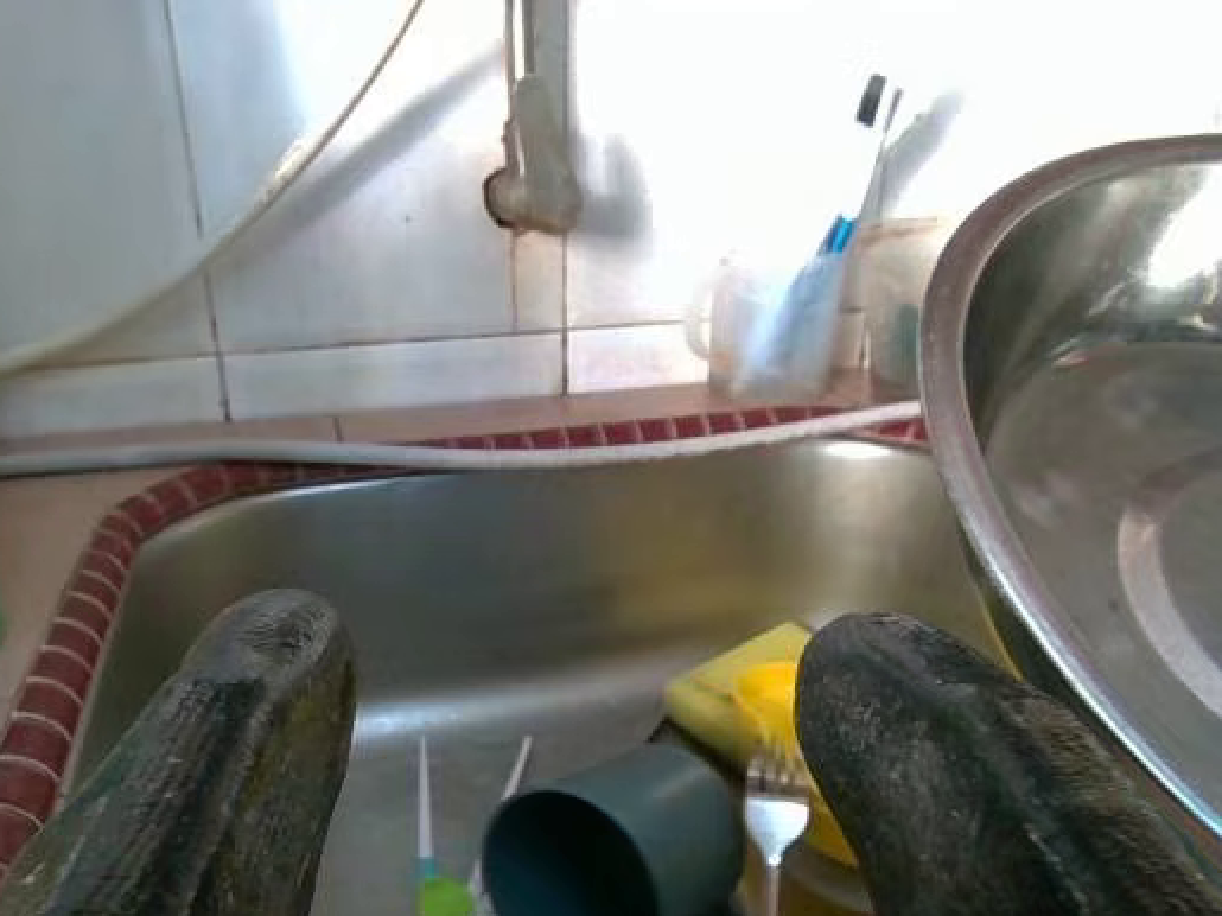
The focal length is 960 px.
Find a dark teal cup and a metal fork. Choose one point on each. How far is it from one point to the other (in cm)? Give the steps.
Dark teal cup: at (608, 860), depth ≈ 35.1 cm
Metal fork: at (777, 800), depth ≈ 39.2 cm
Gap in the image plane ≈ 7.4 cm
Depth gap = 39.2 - 35.1 = 4.1 cm
Distance = √(gap in the image plane² + depth gap²) = √(7.4² + 4.1²) = 8.5 cm
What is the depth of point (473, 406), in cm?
53.4
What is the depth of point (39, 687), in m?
0.281
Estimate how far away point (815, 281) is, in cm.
49.3
